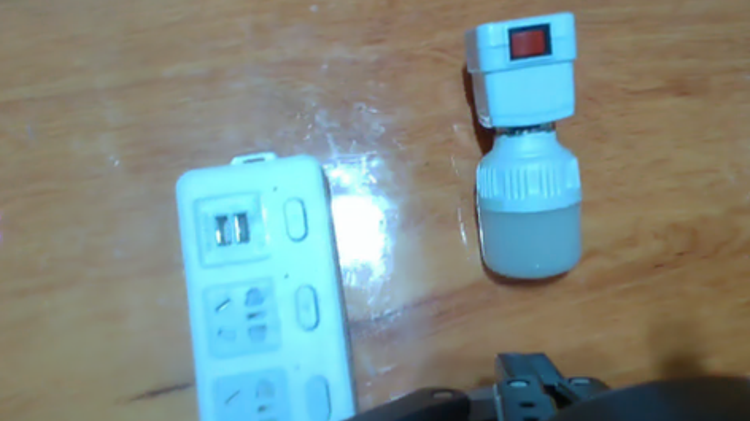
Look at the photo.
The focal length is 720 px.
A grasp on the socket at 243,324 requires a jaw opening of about 3.2 cm.
